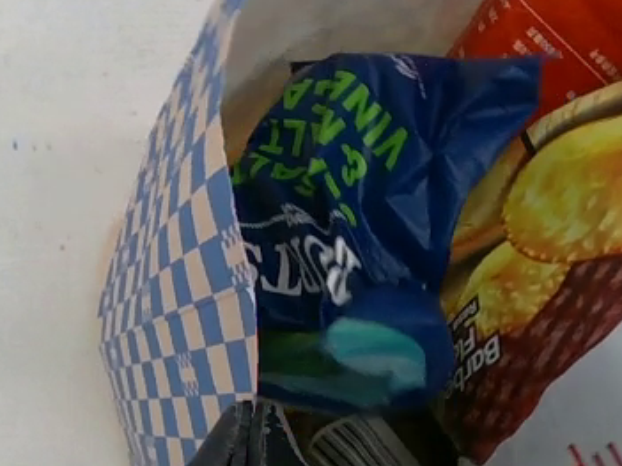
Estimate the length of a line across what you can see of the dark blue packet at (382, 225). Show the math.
Real size ~ 11.3 cm
Opposite edges: (379, 405), (386, 55)
Apparent size = sqrt((386 - 379)**2 + (405 - 55)**2) = 350 px
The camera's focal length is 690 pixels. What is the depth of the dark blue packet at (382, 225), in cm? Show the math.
Depth = focal length * real size / apparent size = 690 * 11.3 / 350 = 22.3 cm
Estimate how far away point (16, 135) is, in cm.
38.9
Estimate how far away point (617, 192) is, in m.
0.202
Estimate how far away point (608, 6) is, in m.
0.234
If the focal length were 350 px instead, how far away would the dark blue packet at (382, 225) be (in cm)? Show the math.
Depth = focal length * real size / apparent size = 350 * 11.3 / 350 = 11.3 cm
